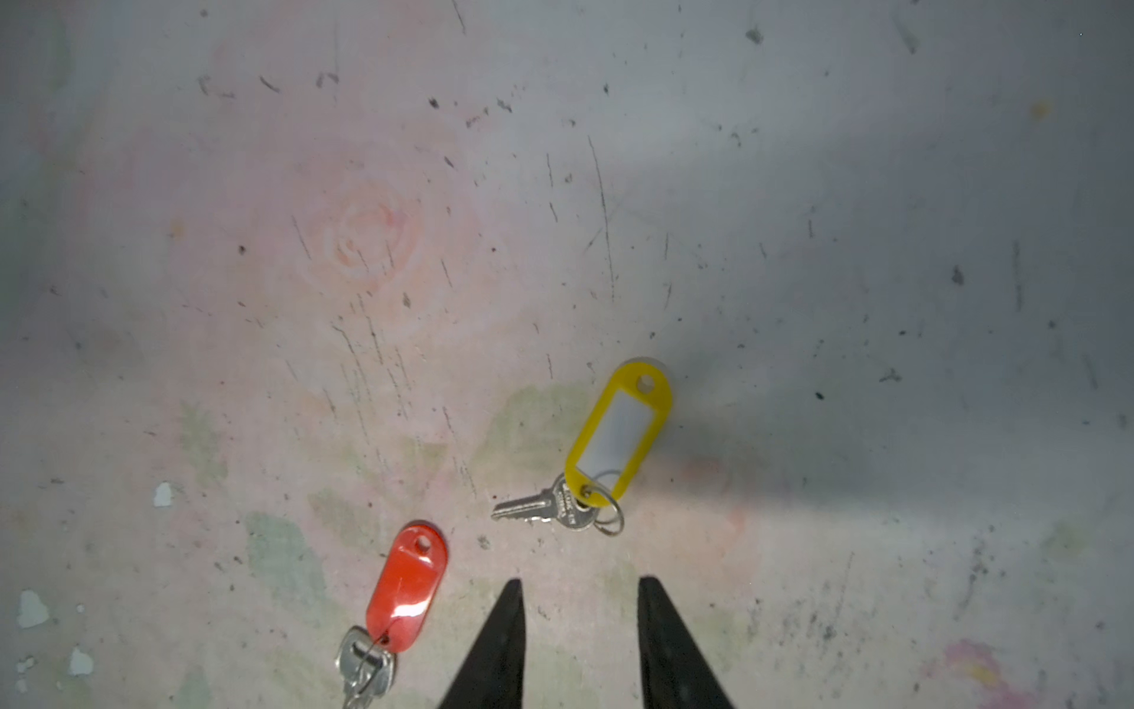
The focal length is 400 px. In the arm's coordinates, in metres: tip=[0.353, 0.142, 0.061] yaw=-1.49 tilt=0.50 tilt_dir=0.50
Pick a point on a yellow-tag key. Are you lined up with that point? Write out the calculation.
Yellow-tag key: at (547, 509)
Spot straight below the gripper: (601, 523)
Offset right in the picture ~ -0.019 m
Offset up in the picture ~ 0.004 m
Picture right, in the arm's axes = (cos(yaw), sin(yaw)) = (cos(-1.49), sin(-1.49)) = (0.081, -0.997)
Picture up, in the arm's axes = (-sin(yaw), cos(yaw)) = (0.997, 0.081)
Move = offset right * picture right + offset up * picture up = -0.019 * (0.081, -0.997) + 0.004 * (0.997, 0.081) = (0.002, 0.019) m
Target = tip + move = (0.353, 0.142) + (0.002, 0.019) = (0.355, 0.161) m
Distance to move = sqrt(0.002**2 + 0.019**2) = 0.019 m
Lined up (within 0.02 m)? 0.019 < 0.02, so yes
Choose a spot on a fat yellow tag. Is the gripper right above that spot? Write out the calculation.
Fat yellow tag: at (619, 430)
Spot straight below the gripper: (601, 523)
Offset right in the picture ~ 0.006 m
Offset up in the picture ~ 0.031 m
Picture right, in the arm's axes = (cos(yaw), sin(yaw)) = (cos(-1.49), sin(-1.49)) = (0.081, -0.997)
Picture up, in the arm's axes = (-sin(yaw), cos(yaw)) = (0.997, 0.081)
Move = offset right * picture right + offset up * picture up = 0.006 * (0.081, -0.997) + 0.031 * (0.997, 0.081) = (0.031, -0.003) m
Target = tip + move = (0.353, 0.142) + (0.031, -0.003) = (0.384, 0.139) m
Distance to move = sqrt(0.031**2 + (-0.003)**2) = 0.031 m
Lined up (within 0.02 m)? 0.031 >= 0.02, so no
